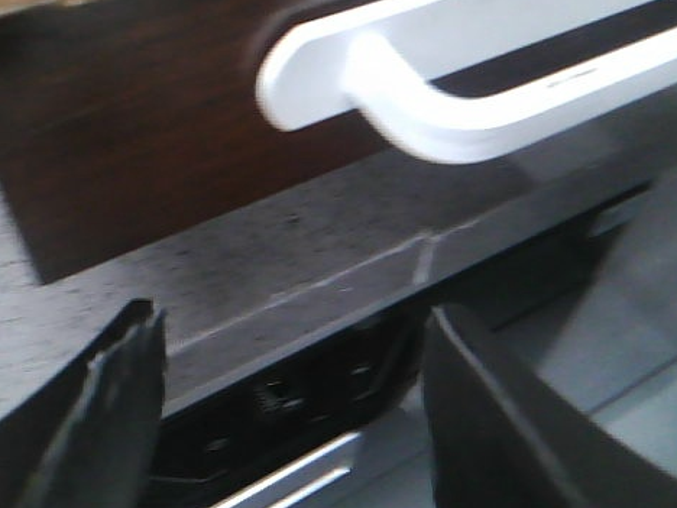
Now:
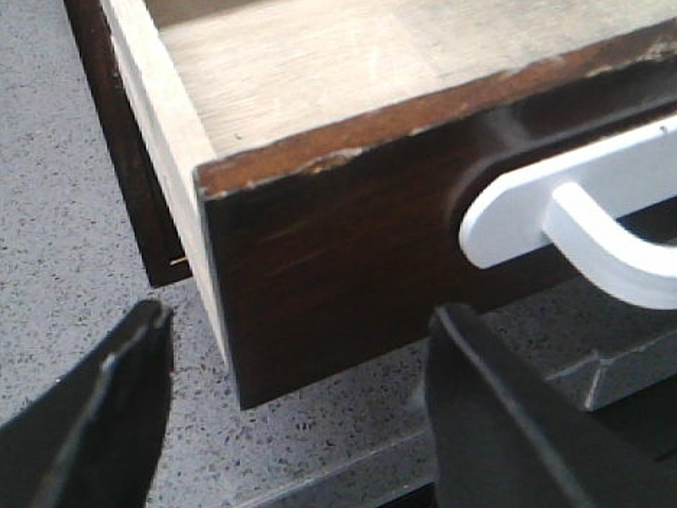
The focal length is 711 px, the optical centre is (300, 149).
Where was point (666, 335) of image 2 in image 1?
[489, 213]
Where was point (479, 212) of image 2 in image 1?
[278, 66]
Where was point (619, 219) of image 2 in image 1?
[431, 81]
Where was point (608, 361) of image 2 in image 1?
[435, 238]
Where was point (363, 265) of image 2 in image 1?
[154, 124]
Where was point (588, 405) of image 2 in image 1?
[417, 281]
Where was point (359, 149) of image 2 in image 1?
out of view
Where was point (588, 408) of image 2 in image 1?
[417, 284]
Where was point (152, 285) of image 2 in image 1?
out of view
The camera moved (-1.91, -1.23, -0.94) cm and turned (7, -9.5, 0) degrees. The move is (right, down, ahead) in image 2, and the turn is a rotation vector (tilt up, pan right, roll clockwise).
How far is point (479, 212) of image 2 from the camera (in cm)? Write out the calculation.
Same point in image 1: (278, 66)
Lens distortion: small
Without the rotation = (278, 66) rotated by (-7, 9.5, 0) degrees = (396, 153)
Parallax in x = 396 - 479 = -83 px
Pixels from centre = 396 - 300 = 96 px
Depth = (focal length * move right - pixels from centre * move ahead) / parallax = (711 * (-1.91) - 96 * (-0.94)) / (-83) = (-1358.01 - (-90.24)) / (-83) = -1267.77 / (-83) = 15.3 cm
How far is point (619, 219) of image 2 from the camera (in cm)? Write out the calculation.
Same point in image 1: (431, 81)
Lens distortion: small
Without the rotation = (431, 81) rotated by (-7, 9.5, 0) degrees = (557, 167)
Parallax in x = 557 - 619 = -62 px
Pixels from centre = 557 - 300 = 257 px
Depth = (focal length * move right - pixels from centre * move ahead) / parallax = (711 * (-1.91) - 257 * (-0.94)) / (-62) = (-1358.01 - (-241.58)) / (-62) = -1116.43 / (-62) = 18.0 cm
